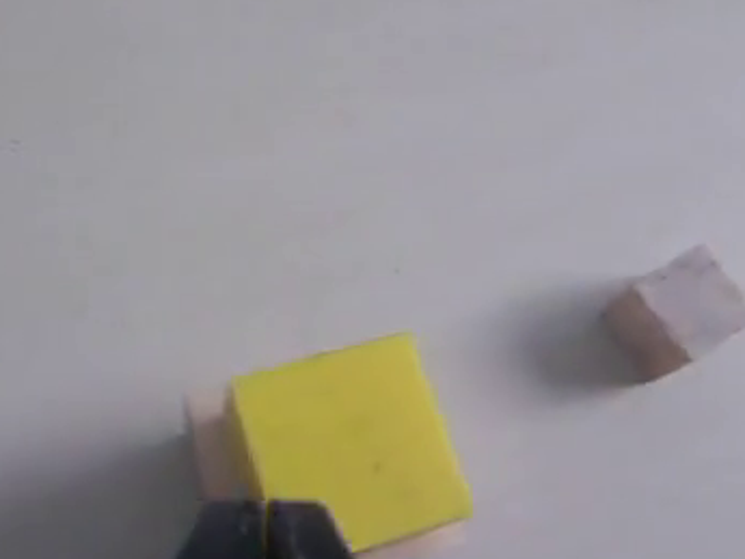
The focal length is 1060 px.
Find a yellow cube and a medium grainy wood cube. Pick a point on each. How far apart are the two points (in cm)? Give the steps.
Yellow cube: at (340, 430), depth ≈ 32.1 cm
Medium grainy wood cube: at (685, 307), depth ≈ 44.7 cm
Offset in the image plane ≈ 15.8 cm
Depth offset = 44.7 - 32.1 = 12.6 cm
Distance = √(offset in the image plane² + depth offset²) = √(15.8² + 12.6²) = 20.2 cm
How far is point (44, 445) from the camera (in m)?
0.451
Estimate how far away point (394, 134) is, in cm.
50.4
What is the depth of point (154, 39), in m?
0.509
